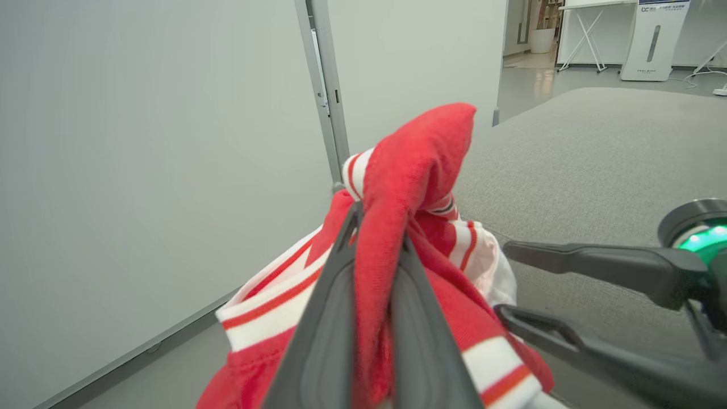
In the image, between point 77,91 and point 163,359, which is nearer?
point 77,91

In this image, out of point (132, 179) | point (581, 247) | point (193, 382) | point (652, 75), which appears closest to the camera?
point (581, 247)

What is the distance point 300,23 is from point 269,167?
349 millimetres

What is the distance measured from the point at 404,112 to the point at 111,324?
3.150 feet

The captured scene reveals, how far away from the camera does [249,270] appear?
2.440ft

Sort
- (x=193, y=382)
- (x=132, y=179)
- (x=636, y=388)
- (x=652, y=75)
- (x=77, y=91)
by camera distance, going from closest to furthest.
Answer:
(x=636, y=388) < (x=77, y=91) < (x=132, y=179) < (x=193, y=382) < (x=652, y=75)

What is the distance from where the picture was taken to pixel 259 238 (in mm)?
738

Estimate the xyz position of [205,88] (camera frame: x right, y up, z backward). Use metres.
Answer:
(-0.322, 0.219, -0.557)

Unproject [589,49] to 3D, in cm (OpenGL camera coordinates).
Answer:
(254.4, 164.9, -299.6)

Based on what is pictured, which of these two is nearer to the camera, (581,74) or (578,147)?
(578,147)

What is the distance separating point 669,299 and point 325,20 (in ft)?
2.545

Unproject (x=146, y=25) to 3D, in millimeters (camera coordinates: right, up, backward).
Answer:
(-380, 298, -465)

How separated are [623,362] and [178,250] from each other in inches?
28.65

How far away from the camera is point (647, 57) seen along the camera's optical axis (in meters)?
2.346

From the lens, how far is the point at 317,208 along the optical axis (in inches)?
32.87

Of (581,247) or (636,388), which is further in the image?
(581,247)

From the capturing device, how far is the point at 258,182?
69.1 cm

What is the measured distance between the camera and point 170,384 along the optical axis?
0.601 meters

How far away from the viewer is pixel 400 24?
830 mm

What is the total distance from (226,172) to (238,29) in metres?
0.304

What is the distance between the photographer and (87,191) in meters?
0.478

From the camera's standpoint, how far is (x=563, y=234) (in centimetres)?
37.7

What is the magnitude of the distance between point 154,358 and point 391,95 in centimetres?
98.0
